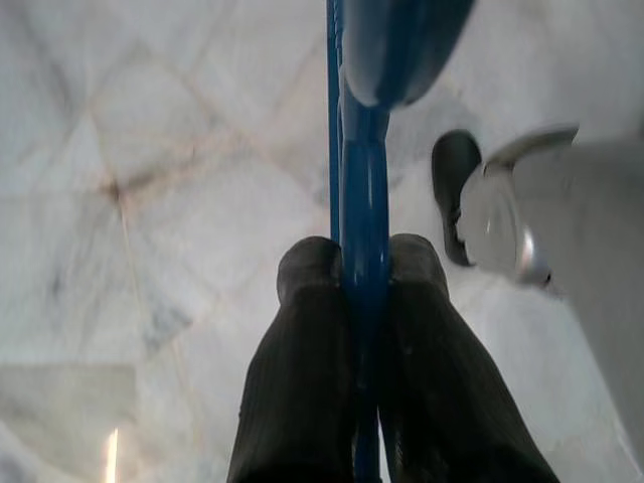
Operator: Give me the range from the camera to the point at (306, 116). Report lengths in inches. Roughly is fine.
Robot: about 23 inches
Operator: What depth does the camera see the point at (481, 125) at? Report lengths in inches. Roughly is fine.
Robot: about 22 inches
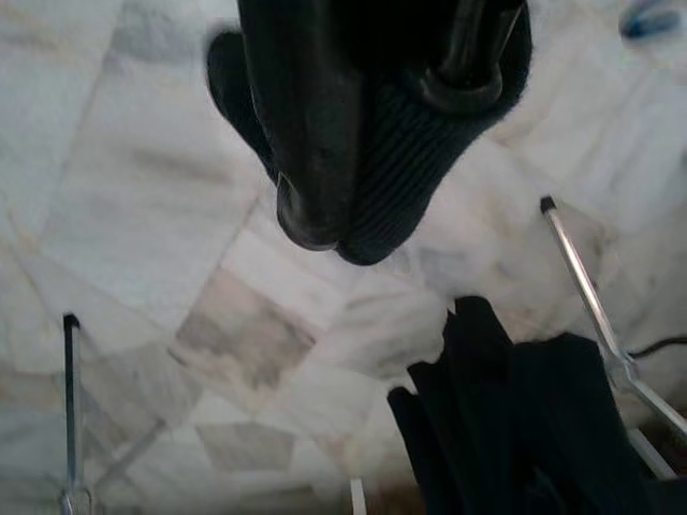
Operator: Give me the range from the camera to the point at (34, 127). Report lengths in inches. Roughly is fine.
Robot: about 28 inches
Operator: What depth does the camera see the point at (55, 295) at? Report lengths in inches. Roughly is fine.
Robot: about 35 inches
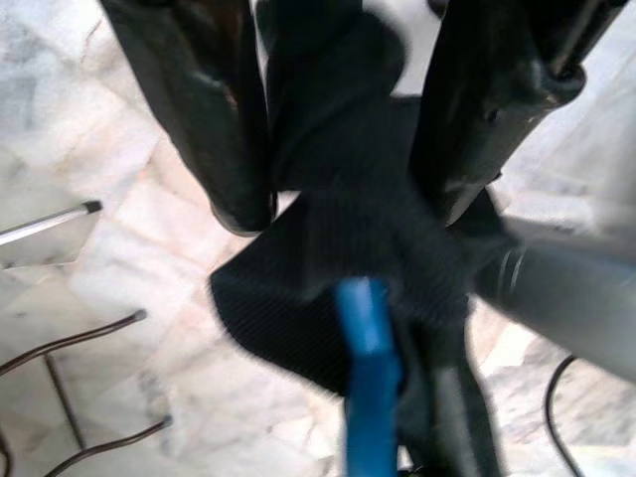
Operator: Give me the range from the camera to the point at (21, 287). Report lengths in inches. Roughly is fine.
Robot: about 39 inches
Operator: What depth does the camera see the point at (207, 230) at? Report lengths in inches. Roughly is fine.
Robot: about 36 inches
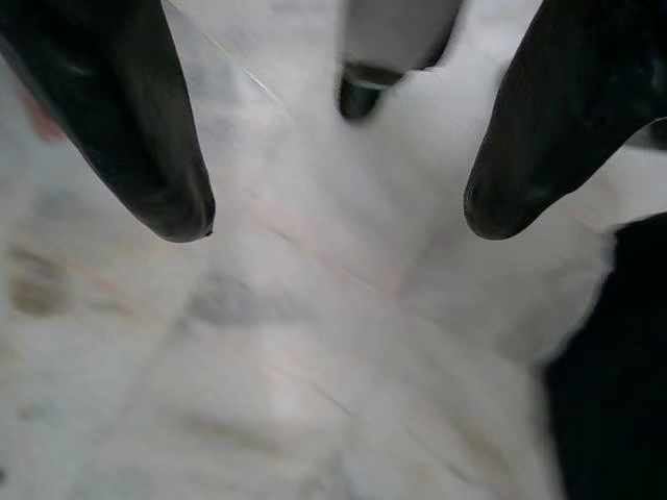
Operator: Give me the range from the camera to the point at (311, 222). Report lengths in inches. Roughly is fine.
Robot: about 24 inches
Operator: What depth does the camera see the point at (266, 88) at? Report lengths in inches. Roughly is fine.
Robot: about 23 inches
